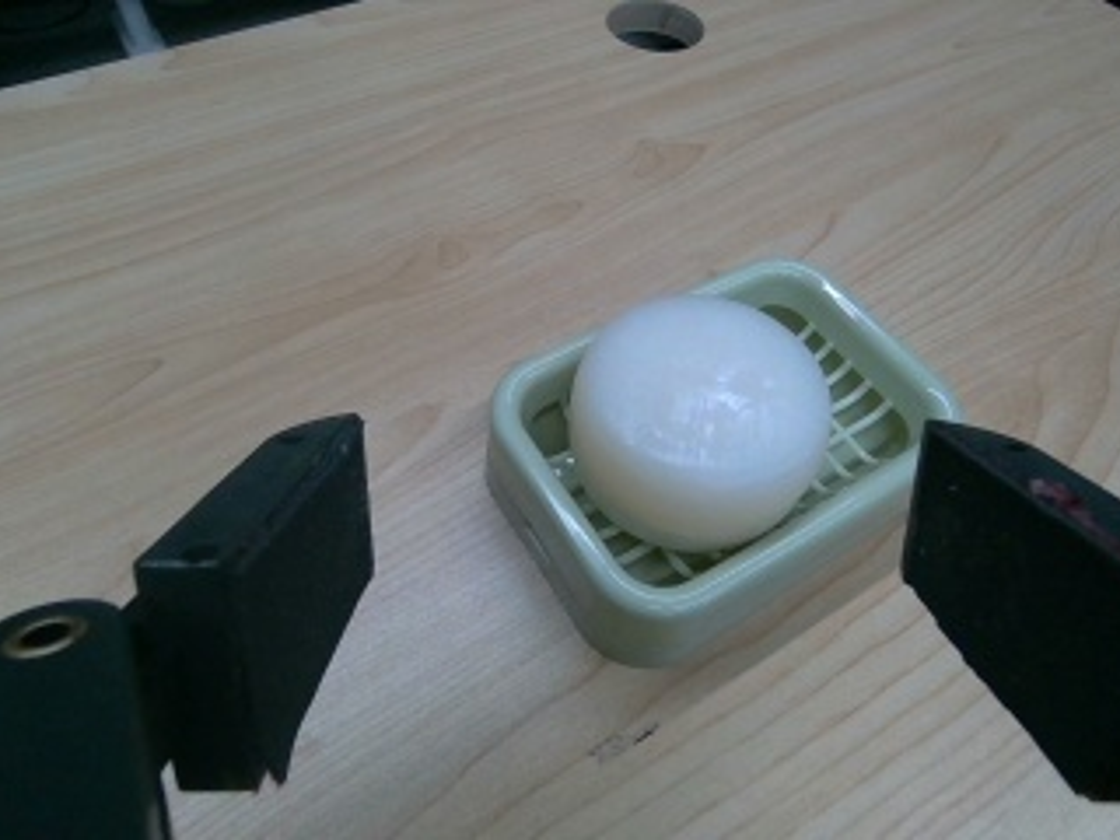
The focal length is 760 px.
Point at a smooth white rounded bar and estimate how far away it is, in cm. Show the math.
Pixel: (701, 421)
Endpoints: (589, 350), (802, 492)
Span in pixels = √((802 − 589)² + (492 − 350)²) = 256 px
True span ≈ 6.3 cm
Distance from the camera = focal length × true span / span in pixels = 760 × 6.3 / 256 = 18.7 cm
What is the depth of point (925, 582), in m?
0.092
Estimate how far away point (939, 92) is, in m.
0.367
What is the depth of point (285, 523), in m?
0.074
